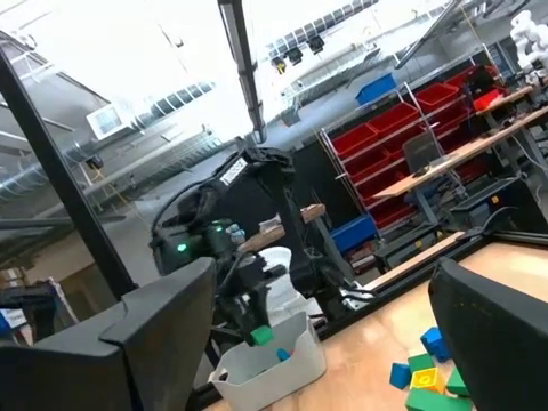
Question: Straight-line distance, the surface at 351,139 to the surface at 442,162 in m? Round it.
Answer: 1.5 meters

Question: Straight-line distance, the surface at 422,71 to the surface at 397,204 in m? Round it.
Answer: 2.3 meters

Question: Straight-line distance, the surface at 296,49 to the surface at 94,109 in m? Round it.
Answer: 2.3 meters

Question: Which is closer to the camera if you compare the surface at 296,49 and the surface at 442,162?
Answer: The surface at 442,162

Question: How far away does the surface at 322,363 sit from the point where this was shot in m? Round it.
Answer: 0.6 meters

Question: The surface at 422,71 or the surface at 397,204: which one is farther away from the camera?
Answer: The surface at 422,71

Question: From this vantage point, how far off is the surface at 351,139 in m? Round it.
Answer: 4.6 meters

Question: Would you say the surface at 94,109 lies more than 9.5 meters from where the camera is?
Answer: No

